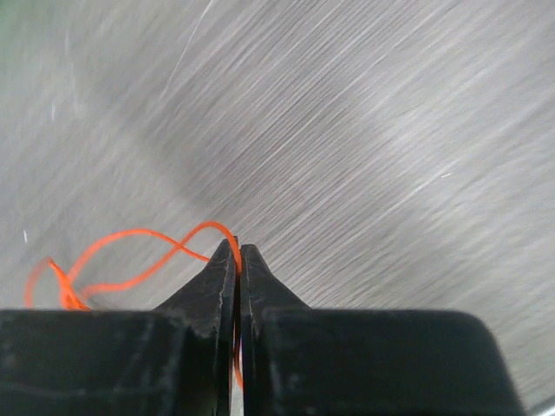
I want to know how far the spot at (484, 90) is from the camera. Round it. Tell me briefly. The scene depth at the spot at (484, 90) is 20 cm.
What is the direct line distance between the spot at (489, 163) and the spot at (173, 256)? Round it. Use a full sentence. Measured point to point, the spot at (489, 163) and the spot at (173, 256) are 19 cm apart.
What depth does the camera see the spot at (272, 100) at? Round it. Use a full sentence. The z-distance from the camera to the spot at (272, 100) is 21 cm.
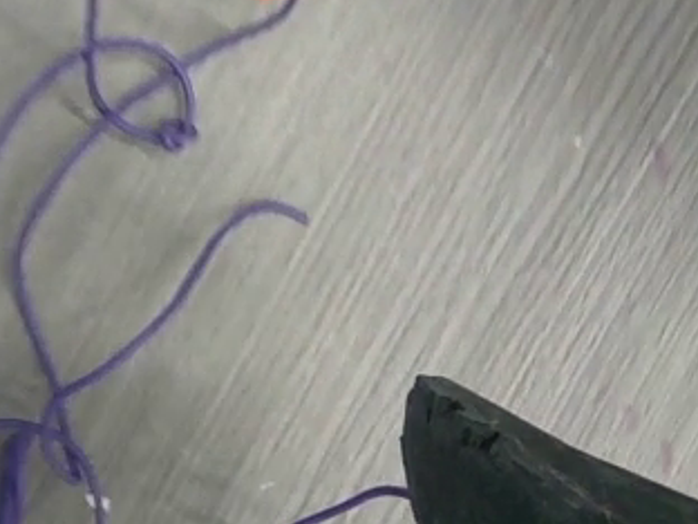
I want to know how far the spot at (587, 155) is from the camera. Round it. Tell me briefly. The scene depth at the spot at (587, 155) is 24 cm.
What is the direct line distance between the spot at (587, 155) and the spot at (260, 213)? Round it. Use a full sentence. Measured point to point, the spot at (587, 155) and the spot at (260, 213) are 8 cm apart.
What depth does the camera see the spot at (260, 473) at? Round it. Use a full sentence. The z-distance from the camera to the spot at (260, 473) is 22 cm.
